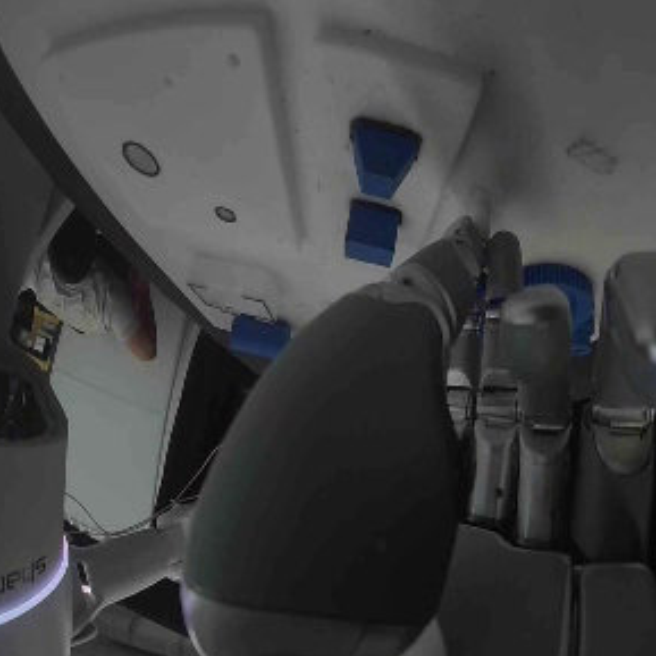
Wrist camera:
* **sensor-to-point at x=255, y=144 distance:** 12cm.
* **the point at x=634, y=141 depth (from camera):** 6cm.
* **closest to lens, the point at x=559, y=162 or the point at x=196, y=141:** The point at x=559, y=162.
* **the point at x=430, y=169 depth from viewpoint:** 10cm.
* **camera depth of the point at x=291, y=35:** 8cm.
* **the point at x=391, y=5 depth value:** 7cm.
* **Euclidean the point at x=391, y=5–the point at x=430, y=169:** 5cm.
